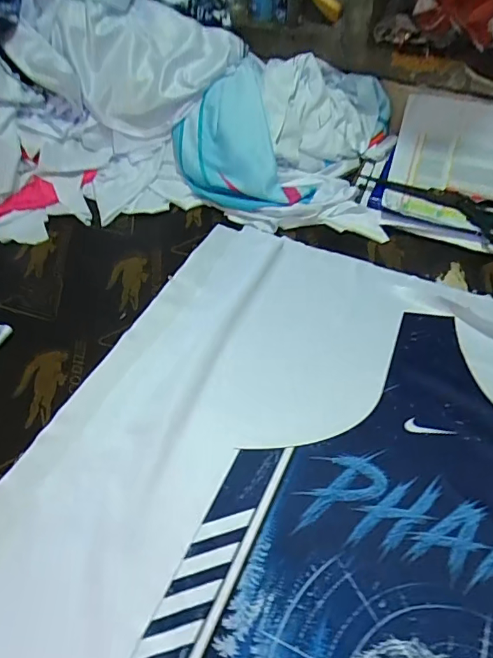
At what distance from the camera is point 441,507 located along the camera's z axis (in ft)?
1.655

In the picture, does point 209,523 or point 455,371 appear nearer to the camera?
point 209,523

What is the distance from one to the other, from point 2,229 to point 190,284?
0.325m

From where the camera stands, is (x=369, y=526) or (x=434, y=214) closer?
(x=369, y=526)

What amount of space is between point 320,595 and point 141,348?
34.2 centimetres

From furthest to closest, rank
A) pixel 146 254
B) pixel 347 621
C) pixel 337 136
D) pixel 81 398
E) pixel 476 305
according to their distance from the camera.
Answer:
1. pixel 337 136
2. pixel 146 254
3. pixel 476 305
4. pixel 81 398
5. pixel 347 621

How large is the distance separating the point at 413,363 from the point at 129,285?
403 millimetres

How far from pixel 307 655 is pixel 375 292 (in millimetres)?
461

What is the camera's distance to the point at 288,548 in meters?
0.482

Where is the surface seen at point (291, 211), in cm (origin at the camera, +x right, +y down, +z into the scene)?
(7.2, -18.8, 79.3)

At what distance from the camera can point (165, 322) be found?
0.658m

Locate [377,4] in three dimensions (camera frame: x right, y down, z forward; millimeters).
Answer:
(234, -580, 887)

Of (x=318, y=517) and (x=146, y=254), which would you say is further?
(x=146, y=254)

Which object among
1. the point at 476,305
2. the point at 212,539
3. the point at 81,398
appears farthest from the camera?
the point at 476,305

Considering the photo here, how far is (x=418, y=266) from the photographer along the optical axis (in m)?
0.734

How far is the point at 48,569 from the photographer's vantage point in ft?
1.516

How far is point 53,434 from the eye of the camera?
0.556 metres

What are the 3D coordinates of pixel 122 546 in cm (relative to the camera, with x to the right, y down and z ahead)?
(-12.1, 21.3, 48.4)

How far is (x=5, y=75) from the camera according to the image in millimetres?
743

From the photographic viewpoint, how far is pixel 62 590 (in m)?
0.457

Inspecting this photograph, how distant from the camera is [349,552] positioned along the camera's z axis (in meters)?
0.479

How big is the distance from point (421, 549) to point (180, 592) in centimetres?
23.3

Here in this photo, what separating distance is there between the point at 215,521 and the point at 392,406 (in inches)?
9.55
